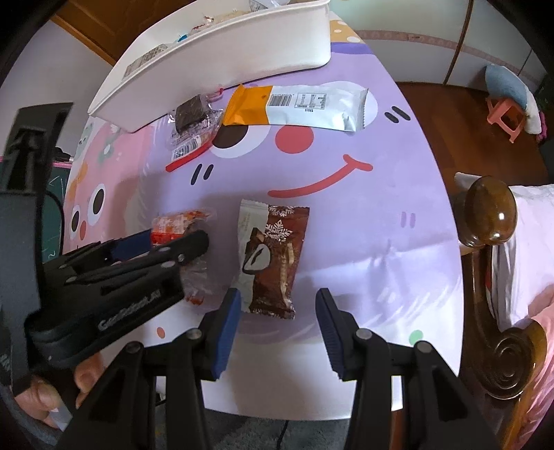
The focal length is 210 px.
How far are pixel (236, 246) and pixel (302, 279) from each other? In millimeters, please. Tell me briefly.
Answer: 56mm
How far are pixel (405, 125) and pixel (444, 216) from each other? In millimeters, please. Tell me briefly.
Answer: 84mm
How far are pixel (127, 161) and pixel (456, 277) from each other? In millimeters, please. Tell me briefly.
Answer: 387mm
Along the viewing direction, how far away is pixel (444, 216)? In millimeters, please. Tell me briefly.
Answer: Roughly 124mm.
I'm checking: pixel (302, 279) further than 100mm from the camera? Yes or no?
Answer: Yes.
